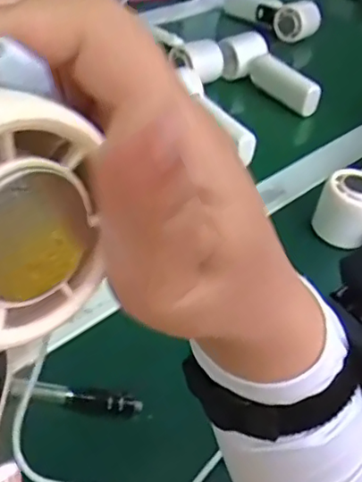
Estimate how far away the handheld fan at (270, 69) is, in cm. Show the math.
Opposite edges: (218, 43), (321, 93)
True size ≈ 15.4 cm
Size in pixels = √((321 − 218)² + (93 − 43)²) = 114 px
Focal length ≈ 590 px
Distance = focal length × true size ÷ size in pixels = 590 × 15.4 ÷ 114 = 79.7 cm
